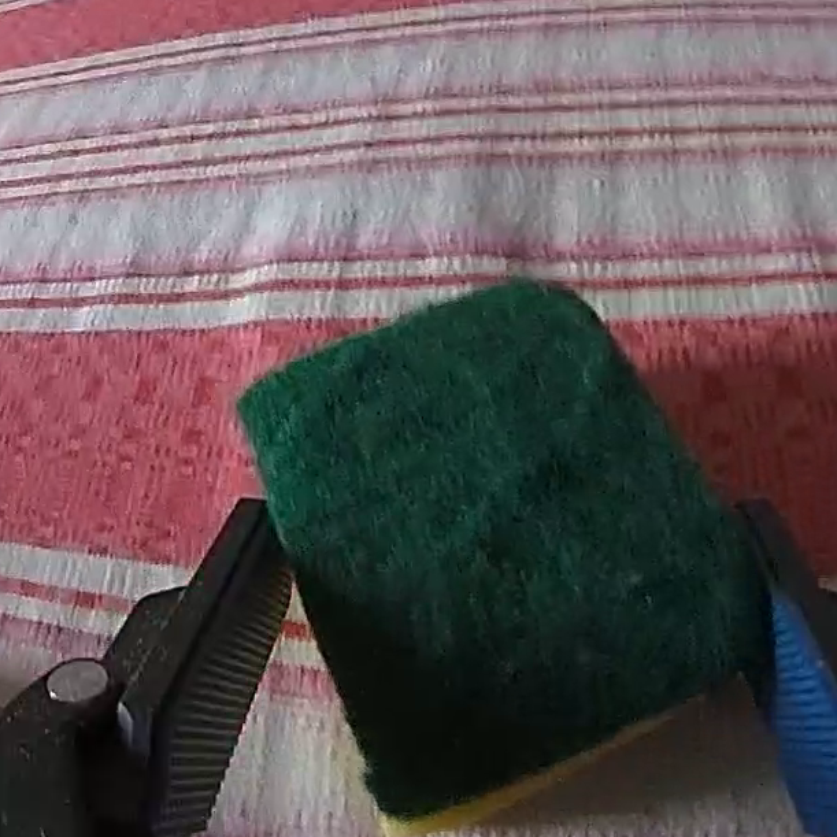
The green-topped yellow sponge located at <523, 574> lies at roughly 98 mm from the camera.
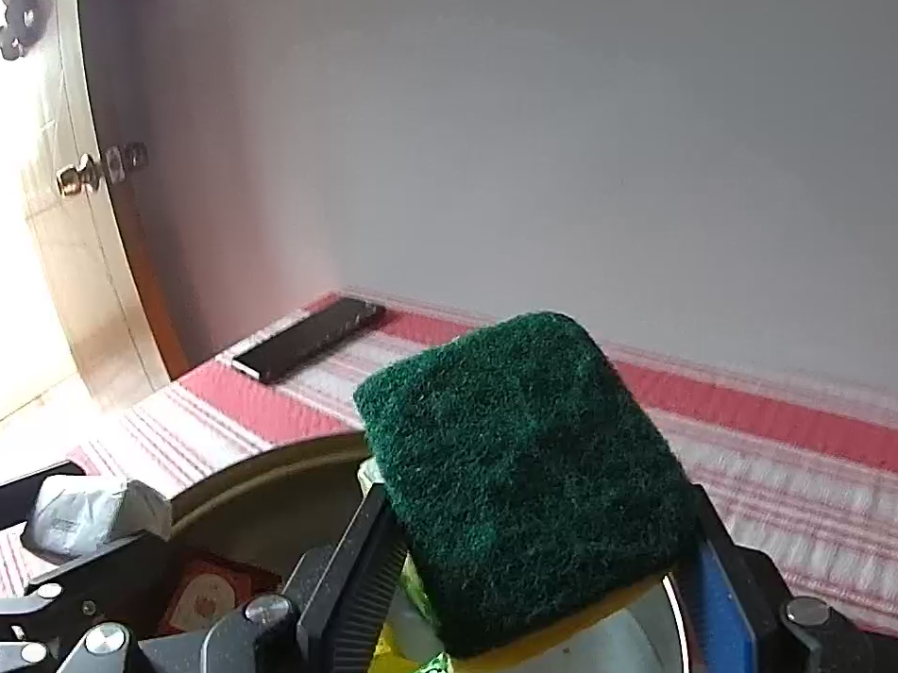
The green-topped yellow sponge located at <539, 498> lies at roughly 111 mm from the camera.
